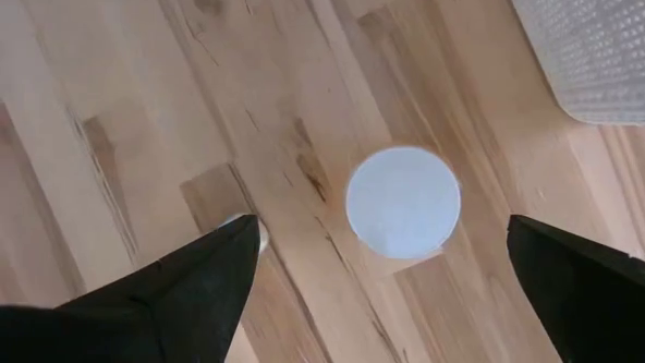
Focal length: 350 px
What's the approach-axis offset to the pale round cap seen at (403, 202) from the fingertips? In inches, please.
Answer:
~1.1 inches
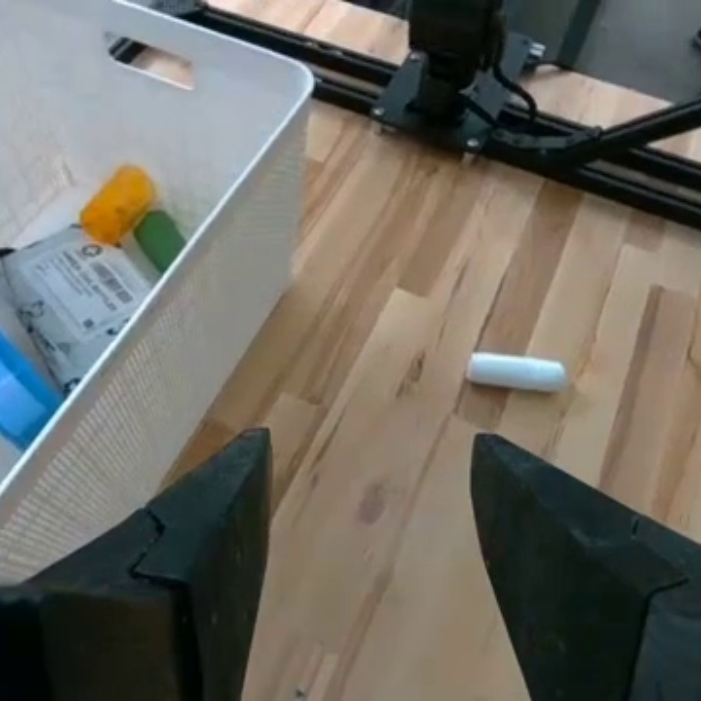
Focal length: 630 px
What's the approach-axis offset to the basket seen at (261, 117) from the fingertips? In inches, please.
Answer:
~15.4 inches
